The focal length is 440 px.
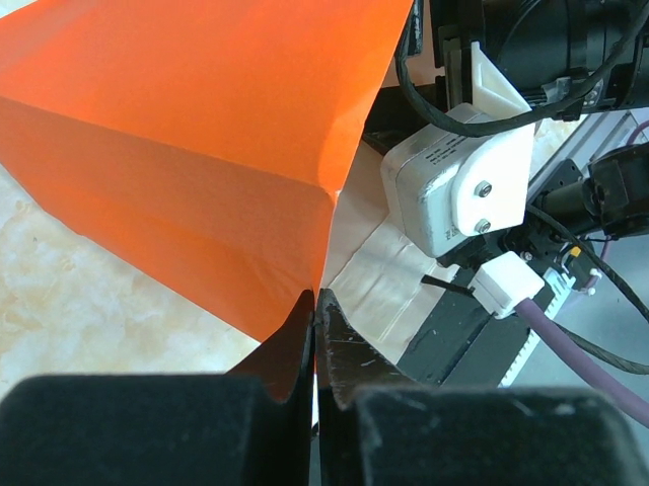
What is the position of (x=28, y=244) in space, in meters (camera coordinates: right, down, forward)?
(-0.204, 0.001, 0.295)

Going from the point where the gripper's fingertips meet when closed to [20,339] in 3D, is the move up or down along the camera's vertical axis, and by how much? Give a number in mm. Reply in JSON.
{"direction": "down", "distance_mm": 45}

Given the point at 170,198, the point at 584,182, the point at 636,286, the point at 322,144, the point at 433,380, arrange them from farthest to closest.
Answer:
1. the point at 636,286
2. the point at 584,182
3. the point at 433,380
4. the point at 170,198
5. the point at 322,144

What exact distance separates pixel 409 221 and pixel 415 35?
6.9 cm

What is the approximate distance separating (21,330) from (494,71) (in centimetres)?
31.5

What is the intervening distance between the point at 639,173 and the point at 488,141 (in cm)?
37.7

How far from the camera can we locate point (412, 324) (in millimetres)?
424

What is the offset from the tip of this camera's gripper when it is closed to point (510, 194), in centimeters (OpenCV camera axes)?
(6.9, -3.7, 0.8)

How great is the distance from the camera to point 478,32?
0.173 m

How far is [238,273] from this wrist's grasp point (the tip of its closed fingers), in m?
0.032

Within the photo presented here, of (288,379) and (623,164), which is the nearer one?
(288,379)

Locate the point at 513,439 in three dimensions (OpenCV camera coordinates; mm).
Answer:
(13, 14, 31)

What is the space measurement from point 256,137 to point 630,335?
649 millimetres

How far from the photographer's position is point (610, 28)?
17.4 centimetres

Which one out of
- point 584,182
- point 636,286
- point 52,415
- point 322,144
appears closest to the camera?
point 52,415

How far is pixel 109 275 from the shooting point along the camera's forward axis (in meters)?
0.315

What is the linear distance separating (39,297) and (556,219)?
52.4cm

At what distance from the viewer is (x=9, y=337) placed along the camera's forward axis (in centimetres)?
27.9

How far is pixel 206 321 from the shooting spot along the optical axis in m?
0.340

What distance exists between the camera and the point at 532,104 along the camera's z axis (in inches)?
7.51

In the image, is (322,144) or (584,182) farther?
(584,182)

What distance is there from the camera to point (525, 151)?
0.508 ft

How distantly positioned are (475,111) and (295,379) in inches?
5.50

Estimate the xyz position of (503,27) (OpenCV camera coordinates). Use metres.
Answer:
(0.074, -0.089, 0.180)

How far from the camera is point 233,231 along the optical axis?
0.141 meters

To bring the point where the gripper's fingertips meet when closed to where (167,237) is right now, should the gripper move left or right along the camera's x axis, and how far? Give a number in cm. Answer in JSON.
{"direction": "left", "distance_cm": 6.1}

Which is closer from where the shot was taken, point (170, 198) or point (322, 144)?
point (322, 144)
